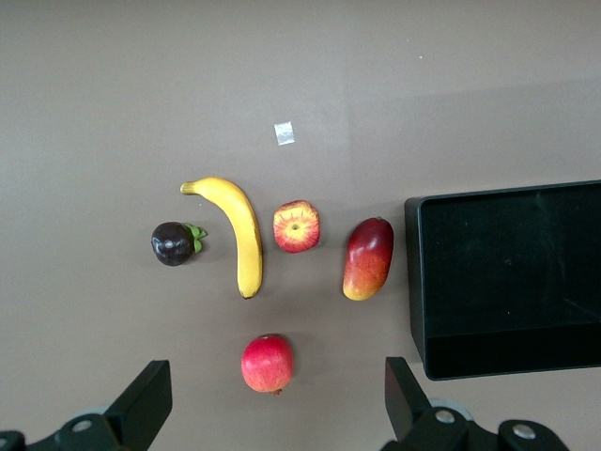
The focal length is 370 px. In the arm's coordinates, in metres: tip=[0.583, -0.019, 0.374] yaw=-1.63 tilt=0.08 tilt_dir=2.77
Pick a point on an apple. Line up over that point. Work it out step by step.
Apple: at (297, 216)
Going straight down, the gripper lands at: (301, 237)
Offset right in the picture ≈ -0.006 m
Offset up in the picture ≈ 0.027 m
Picture right, in the arm's axes = (cos(yaw), sin(yaw)) = (cos(-1.63), sin(-1.63)) = (-0.059, -0.998)
Picture up, in the arm's axes = (-sin(yaw), cos(yaw)) = (0.998, -0.059)
Move = offset right × picture right + offset up × picture up = -0.006 × (-0.059, -0.998) + 0.027 × (0.998, -0.059) = (0.027, 0.004) m
Target = tip + move = (0.583, -0.019) + (0.027, 0.004) = (0.610, -0.015) m
Distance to move = √(0.027² + 0.004²) = 0.027 m
Lined up to begin with (within 0.02 m)? 0.027 ≥ 0.02, so no
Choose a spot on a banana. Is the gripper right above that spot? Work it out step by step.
Banana: at (220, 192)
Going straight down, the gripper lands at: (301, 237)
Offset right in the picture ≈ -0.113 m
Offset up in the picture ≈ 0.059 m
Picture right, in the arm's axes = (cos(yaw), sin(yaw)) = (cos(-1.63), sin(-1.63)) = (-0.059, -0.998)
Picture up, in the arm's axes = (-sin(yaw), cos(yaw)) = (0.998, -0.059)
Move = offset right × picture right + offset up × picture up = -0.113 × (-0.059, -0.998) + 0.059 × (0.998, -0.059) = (0.066, 0.109) m
Target = tip + move = (0.583, -0.019) + (0.066, 0.109) = (0.649, 0.090) m
Distance to move = √(0.066² + 0.109²) = 0.127 m
Lined up (within 0.02 m)? 0.127 ≥ 0.02, so no
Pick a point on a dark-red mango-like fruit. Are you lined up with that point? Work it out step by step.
Dark-red mango-like fruit: at (370, 244)
Going straight down, the gripper lands at: (301, 237)
Offset right in the picture ≈ 0.091 m
Offset up in the picture ≈ -0.014 m
Picture right, in the arm's axes = (cos(yaw), sin(yaw)) = (cos(-1.63), sin(-1.63)) = (-0.059, -0.998)
Picture up, in the arm's axes = (-sin(yaw), cos(yaw)) = (0.998, -0.059)
Move = offset right × picture right + offset up × picture up = 0.091 × (-0.059, -0.998) + (-0.014) × (0.998, -0.059) = (-0.019, -0.090) m
Target = tip + move = (0.583, -0.019) + (-0.019, -0.090) = (0.564, -0.109) m
Distance to move = √((-0.019)² + (-0.090)²) = 0.092 m
Lined up (within 0.02 m)? 0.092 ≥ 0.02, so no
